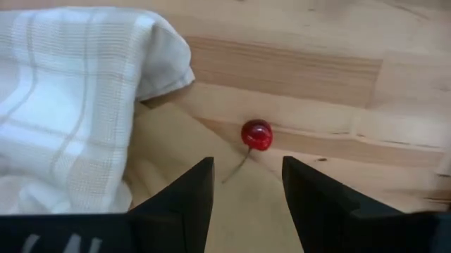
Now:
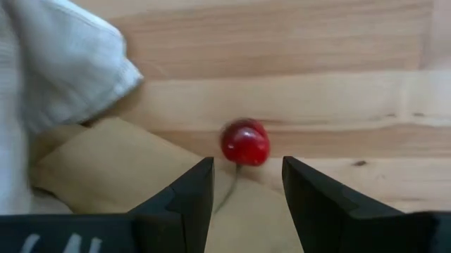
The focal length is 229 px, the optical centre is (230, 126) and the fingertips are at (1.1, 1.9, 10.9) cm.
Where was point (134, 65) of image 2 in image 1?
[192, 70]
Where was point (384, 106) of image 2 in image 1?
[342, 127]
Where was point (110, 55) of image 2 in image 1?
[182, 63]
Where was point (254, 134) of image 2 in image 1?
[264, 131]
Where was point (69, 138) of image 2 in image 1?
[141, 113]
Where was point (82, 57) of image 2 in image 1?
[168, 62]
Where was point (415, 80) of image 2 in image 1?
[363, 114]
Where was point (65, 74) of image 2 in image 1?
[151, 70]
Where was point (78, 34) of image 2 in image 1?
[172, 48]
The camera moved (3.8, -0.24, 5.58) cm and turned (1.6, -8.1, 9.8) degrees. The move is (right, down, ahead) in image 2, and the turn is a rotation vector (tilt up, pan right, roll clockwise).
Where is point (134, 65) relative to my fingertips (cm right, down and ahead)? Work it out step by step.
In image 1: (192, 70)
Lens distortion: small
With the camera's turn undone = (192, 70) rotated by (-1.6, 8.1, -9.8) degrees = (216, 82)
Shift in x = 216 - 134 = 82 px
Pixels from centre = 216 - 230 = -14 px
Depth = (focal length * move right - pixels from centre * move ahead) / shift = (229 * 3.8 - (-14) * 5.58) / 82 = (870.2 - (-78.12)) / 82 = 948.32 / 82 = 11.6 cm
Right of the camera = (x - centre x) * depth / focal length = (134 - 230) * 11.6 / 229 = -4.9 cm
Down from the camera = (y - centre y) * depth / focal length = (65 - 126) * 11.6 / 229 = -3.1 cm
Offset = (right, down, depth) - fingertips = (-4.9, -3.1, 11.6) - (1.1, 1.9, 10.9) = (-6.0, -5.0, 0.7) cm
Between the fingers? no
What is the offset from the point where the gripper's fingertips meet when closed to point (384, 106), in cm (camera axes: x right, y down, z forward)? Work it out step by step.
In image 1: (342, 127)
Lens distortion: small
With the camera's turn undone = (342, 127) rotated by (-1.6, 8.1, -9.8) degrees = (384, 110)
Shift in y = 110 - 106 = 4 px, too small to triangulate
Depth ≈ 11.1 cm
Right of the camera = (x - centre x) * depth / focal length = (384 - 230) * 11.1 / 229 = 7.5 cm
Down from the camera = (y - centre y) * depth / focal length = (106 - 126) * 11.1 / 229 = -1.0 cm
Offset = (right, down, depth) - fingertips = (7.5, -1.0, 11.1) - (1.1, 1.9, 10.9) = (6.4, -2.9, 0.2) cm
Between the fingers? no
